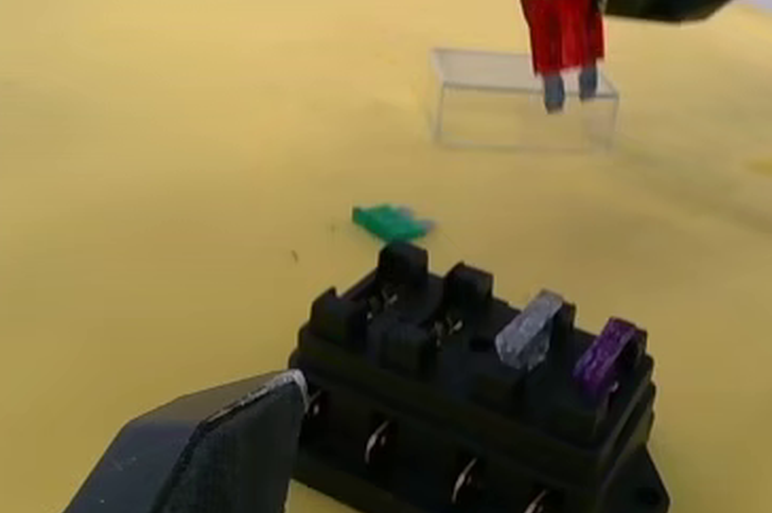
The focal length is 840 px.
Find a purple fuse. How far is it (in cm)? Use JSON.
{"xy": [605, 357], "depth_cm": 14.6}
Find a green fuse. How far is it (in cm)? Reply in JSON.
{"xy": [391, 219], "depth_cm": 24.2}
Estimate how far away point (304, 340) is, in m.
0.16
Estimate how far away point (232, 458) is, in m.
0.08
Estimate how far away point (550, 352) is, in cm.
15.8
